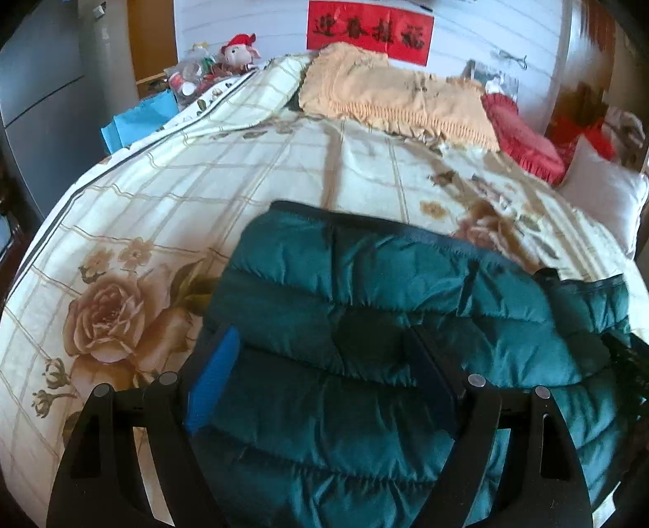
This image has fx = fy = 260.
Question: Where in the image can you see the dark green quilted puffer jacket? Answer "absent" if you can't see it.
Answer: (365, 326)

Question: Where in the image can you see a plush toy? Answer "absent" if you can't see it.
Answer: (239, 54)

Question: Is the spot at pixel (385, 359) less than 6 cm out from the lens? Return a boolean.
Answer: false

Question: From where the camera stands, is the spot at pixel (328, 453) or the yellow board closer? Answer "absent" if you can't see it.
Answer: absent

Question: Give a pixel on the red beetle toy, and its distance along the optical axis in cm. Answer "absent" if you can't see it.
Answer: absent

